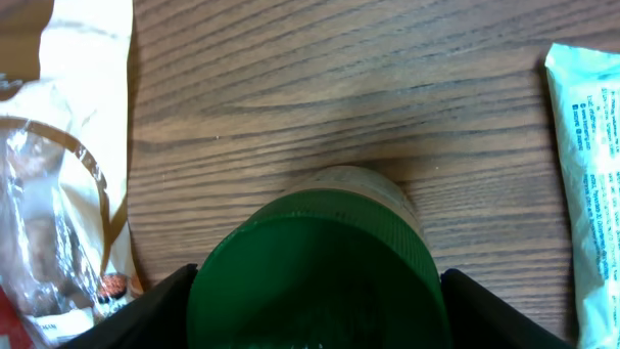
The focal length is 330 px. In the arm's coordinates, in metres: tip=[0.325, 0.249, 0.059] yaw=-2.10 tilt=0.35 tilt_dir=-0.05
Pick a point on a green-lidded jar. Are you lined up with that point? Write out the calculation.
Green-lidded jar: pixel (317, 278)
Spot straight below the gripper: (323, 285)
Offset right in the image: about 0.003 m
Offset up in the image: about 0.013 m
Image right, in the arm's axes = (cos(yaw), sin(yaw)) = (cos(-2.10), sin(-2.10)) = (-0.505, -0.863)
Image up, in the arm's axes = (-sin(yaw), cos(yaw)) = (0.863, -0.505)
Move = offset right * image right + offset up * image up = 0.003 * (-0.505, -0.863) + 0.013 * (0.863, -0.505) = (0.010, -0.009) m
Target = tip + move = (0.325, 0.249) + (0.010, -0.009) = (0.335, 0.240) m
Length of the move = sqrt(0.010^2 + (-0.009)^2) = 0.013 m
Lined up (within 0.02 m)? 0.013 < 0.02, so yes
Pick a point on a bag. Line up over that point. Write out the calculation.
Bag: pixel (68, 278)
Spot straight below the gripper: (323, 285)
Offset right in the image: about -0.133 m
Offset up in the image: about -0.029 m (measured parallel to the ground, though from here the point appears above the landing spot)
Image right, in the arm's axes = (cos(yaw), sin(yaw)) = (cos(-2.10), sin(-2.10)) = (-0.505, -0.863)
Image up, in the arm's axes = (-sin(yaw), cos(yaw)) = (0.863, -0.505)
Move = offset right * image right + offset up * image up = -0.133 * (-0.505, -0.863) + (-0.029) * (0.863, -0.505) = (0.042, 0.129) m
Target = tip + move = (0.325, 0.249) + (0.042, 0.129) = (0.367, 0.378) m
Length of the move = sqrt(0.042^2 + 0.129^2) = 0.136 m
Already lined up (within 0.02 m)? 0.136 >= 0.02, so no
